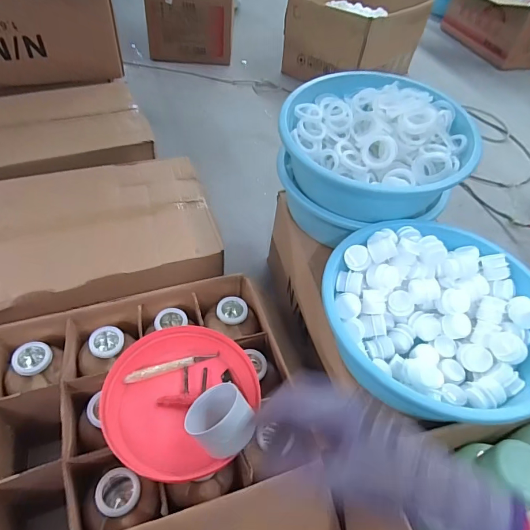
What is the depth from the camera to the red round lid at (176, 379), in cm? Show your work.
Opposite edges: (98, 404), (260, 404)
Actual size parallel to the image plane ≈ 25.1 cm
Apparent size = 260 - 98 = 162 px
Focal length ≈ 390 px
Distance from the camera = focal length · actual size / apparent size = 390 · 25.1 / 162 = 60.4 cm
